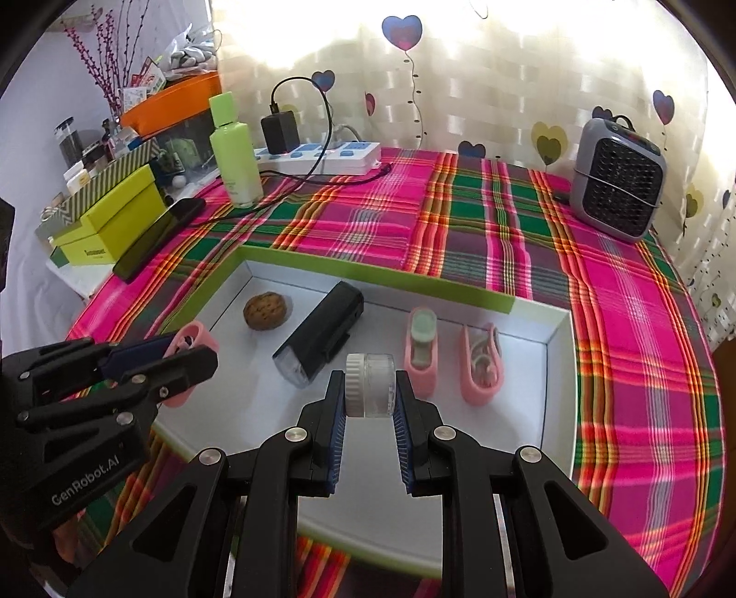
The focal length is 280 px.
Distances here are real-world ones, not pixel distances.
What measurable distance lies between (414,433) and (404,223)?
0.727 ft

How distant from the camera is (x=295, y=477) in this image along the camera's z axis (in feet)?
0.218

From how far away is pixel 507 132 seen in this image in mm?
353

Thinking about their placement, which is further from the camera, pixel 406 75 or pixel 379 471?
pixel 406 75

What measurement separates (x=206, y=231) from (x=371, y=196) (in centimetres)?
20.5

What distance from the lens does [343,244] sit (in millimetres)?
248

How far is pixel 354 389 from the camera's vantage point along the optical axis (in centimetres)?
10.9

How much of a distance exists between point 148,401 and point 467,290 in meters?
0.169

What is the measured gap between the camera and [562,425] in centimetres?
10.6

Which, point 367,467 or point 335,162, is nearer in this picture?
point 367,467

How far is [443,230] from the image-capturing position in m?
0.248

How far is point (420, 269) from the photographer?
21.8 cm

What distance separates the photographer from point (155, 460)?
0.429ft

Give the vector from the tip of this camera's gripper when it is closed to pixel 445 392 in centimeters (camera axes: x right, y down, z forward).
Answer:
(4.4, 1.1, 2.3)

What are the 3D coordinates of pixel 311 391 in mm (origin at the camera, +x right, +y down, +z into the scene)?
(-32, 49, 161)

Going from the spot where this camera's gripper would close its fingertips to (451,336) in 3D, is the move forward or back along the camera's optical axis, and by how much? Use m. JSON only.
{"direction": "forward", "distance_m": 0.045}

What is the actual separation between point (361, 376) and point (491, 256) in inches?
6.69

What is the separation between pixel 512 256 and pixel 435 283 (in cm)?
10.6

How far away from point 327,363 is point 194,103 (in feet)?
1.744

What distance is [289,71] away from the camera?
377mm

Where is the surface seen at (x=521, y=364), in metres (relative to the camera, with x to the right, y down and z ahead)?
(0.097, 0.035, 0.155)

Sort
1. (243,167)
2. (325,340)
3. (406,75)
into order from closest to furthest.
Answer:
(325,340) → (243,167) → (406,75)

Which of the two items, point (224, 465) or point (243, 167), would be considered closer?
point (224, 465)

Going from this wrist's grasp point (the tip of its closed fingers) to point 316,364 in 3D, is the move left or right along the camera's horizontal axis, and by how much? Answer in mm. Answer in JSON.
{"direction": "left", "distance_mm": 28}

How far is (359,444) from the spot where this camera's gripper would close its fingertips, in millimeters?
37

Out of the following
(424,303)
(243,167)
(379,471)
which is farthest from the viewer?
(243,167)

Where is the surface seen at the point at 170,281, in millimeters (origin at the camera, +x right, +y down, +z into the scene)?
(-207, -29, 247)
